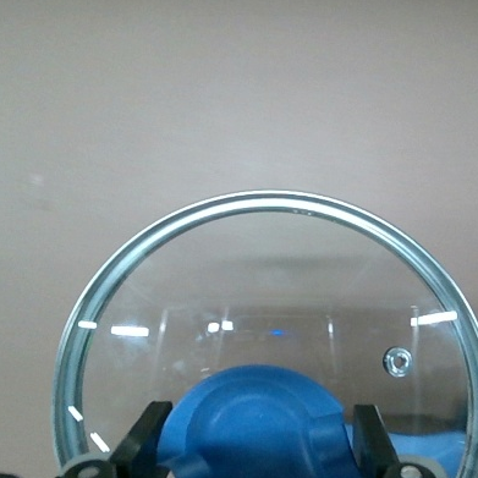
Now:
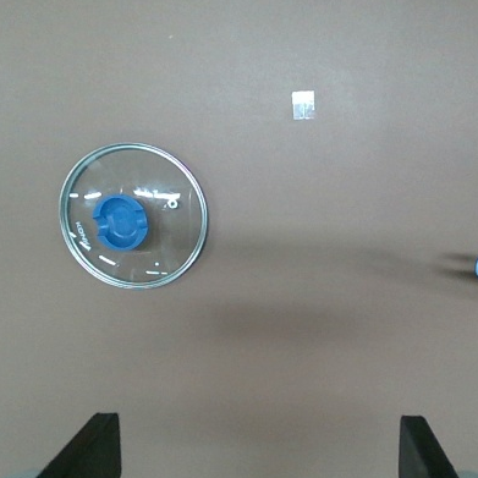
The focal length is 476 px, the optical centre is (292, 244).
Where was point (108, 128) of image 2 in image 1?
out of view
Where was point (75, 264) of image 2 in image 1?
out of view
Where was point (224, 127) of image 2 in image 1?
out of view
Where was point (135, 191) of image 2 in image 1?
out of view
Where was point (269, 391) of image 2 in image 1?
out of view
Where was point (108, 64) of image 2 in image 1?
out of view
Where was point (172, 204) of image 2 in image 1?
out of view
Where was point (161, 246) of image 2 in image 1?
out of view
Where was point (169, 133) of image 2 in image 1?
out of view
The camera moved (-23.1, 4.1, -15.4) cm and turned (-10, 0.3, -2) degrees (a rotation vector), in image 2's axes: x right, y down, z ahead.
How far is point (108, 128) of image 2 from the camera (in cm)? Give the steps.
In image 1: out of view, so can't triangulate
Depth ≈ 53.8 cm
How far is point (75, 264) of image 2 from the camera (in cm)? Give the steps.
In image 1: out of view, so can't triangulate
Depth ≈ 56.8 cm
